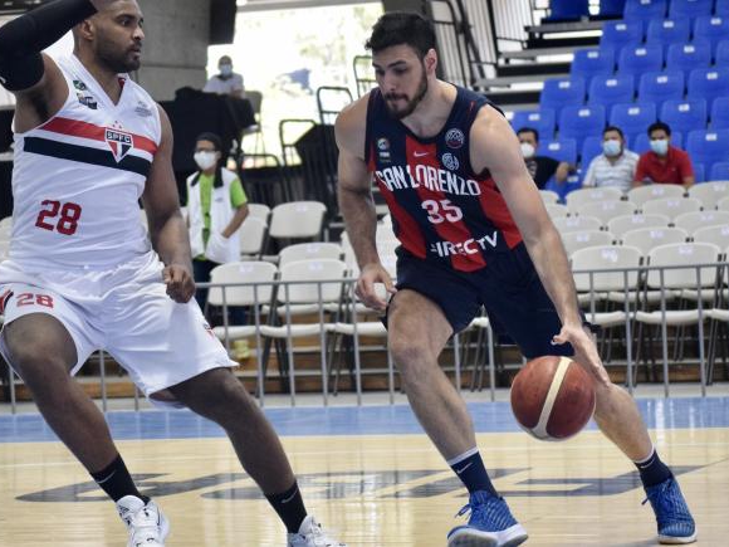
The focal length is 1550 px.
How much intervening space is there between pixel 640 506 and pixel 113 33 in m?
2.74

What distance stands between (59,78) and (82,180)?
13.4 inches

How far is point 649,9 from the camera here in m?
20.9

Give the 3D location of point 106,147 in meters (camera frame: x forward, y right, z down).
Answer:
(5.11, -0.86, -0.42)

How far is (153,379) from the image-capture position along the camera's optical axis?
506 cm

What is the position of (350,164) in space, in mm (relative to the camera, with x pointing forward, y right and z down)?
(5520, -52, -390)

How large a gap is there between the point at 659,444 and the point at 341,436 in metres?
2.08

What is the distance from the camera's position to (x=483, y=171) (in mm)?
5173

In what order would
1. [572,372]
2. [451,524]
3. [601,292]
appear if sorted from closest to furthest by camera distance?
[572,372] < [451,524] < [601,292]

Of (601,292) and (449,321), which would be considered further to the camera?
(601,292)

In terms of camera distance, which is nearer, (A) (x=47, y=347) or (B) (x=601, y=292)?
(A) (x=47, y=347)

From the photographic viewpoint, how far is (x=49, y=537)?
5779 mm

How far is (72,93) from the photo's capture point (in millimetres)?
5041

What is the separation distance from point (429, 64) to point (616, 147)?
34.4 feet

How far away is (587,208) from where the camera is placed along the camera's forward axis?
47.1 feet

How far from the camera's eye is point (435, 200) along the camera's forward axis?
5.25 metres

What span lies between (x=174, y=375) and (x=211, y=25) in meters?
18.8

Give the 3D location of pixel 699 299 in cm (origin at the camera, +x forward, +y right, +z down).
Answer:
(1114, 240, 19)

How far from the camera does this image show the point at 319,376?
13.4 meters

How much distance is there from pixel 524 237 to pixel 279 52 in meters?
28.2

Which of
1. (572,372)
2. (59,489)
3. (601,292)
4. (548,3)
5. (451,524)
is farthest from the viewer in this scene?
(548,3)

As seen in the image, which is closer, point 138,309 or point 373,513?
point 138,309

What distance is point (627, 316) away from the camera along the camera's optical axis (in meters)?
11.0
